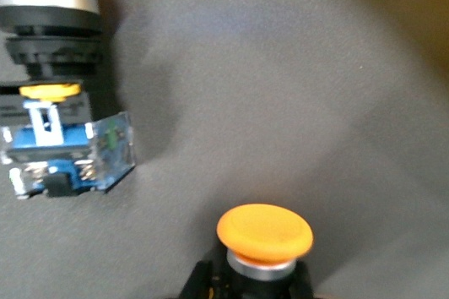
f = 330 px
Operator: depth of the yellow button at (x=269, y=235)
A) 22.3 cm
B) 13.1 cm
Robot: B) 13.1 cm
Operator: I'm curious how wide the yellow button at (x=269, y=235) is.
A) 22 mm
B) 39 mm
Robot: B) 39 mm
